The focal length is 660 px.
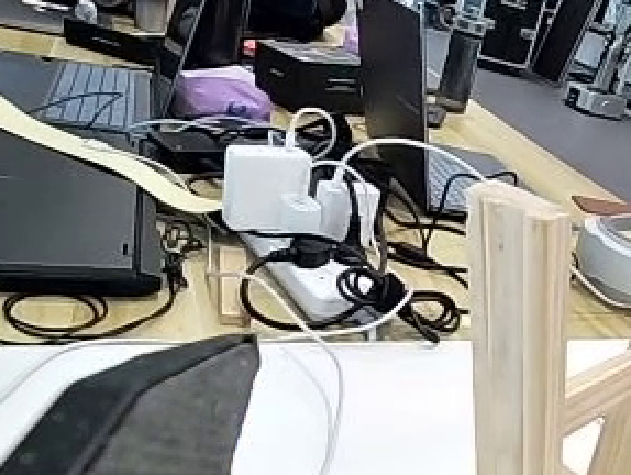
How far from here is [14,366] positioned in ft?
1.591

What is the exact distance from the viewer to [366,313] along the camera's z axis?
595 mm

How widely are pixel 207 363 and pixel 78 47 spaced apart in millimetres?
1378

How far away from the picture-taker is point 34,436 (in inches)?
2.74

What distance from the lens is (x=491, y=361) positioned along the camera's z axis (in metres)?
0.230

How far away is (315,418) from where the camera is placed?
0.466 meters

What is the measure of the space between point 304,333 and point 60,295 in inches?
7.45

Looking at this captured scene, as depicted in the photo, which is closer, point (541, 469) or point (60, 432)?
point (60, 432)

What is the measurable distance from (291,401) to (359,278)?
14.9 cm

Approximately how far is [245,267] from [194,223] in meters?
0.107

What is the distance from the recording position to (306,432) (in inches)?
17.79

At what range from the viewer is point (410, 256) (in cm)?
74.5

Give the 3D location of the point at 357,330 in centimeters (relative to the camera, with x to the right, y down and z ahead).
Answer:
(3.3, 7.5, 54.4)

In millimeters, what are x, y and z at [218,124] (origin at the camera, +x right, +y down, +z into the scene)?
(-123, -148, 985)

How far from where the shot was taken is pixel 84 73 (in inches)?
46.18

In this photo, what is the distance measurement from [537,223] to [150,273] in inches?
17.17

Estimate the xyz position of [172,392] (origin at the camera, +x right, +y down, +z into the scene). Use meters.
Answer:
(-0.016, 0.018, 0.078)

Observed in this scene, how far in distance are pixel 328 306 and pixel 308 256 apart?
0.207 ft

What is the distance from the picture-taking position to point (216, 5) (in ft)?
3.664
